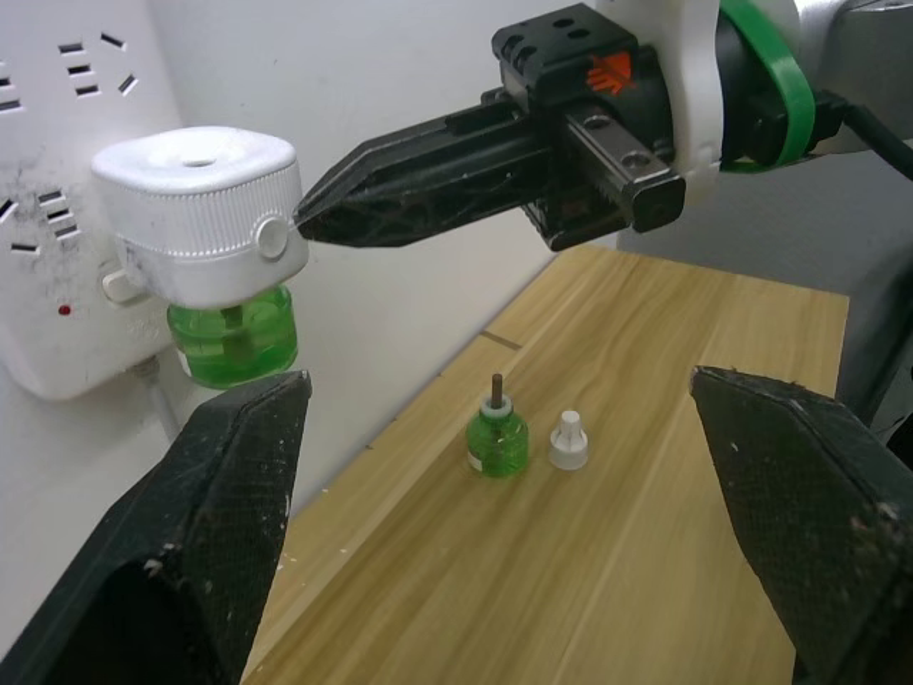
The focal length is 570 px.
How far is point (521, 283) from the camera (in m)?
0.627
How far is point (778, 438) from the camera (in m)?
0.077
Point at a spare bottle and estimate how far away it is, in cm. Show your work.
Location: (495, 438)
Opposite edges: (467, 425), (527, 425)
Apparent size = 527 - 467 = 60 px
Physical size ≈ 4.3 cm
Distance from the camera = focal length · physical size / apparent size = 570 · 4.3 / 60 = 40.9 cm
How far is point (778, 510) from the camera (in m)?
0.077
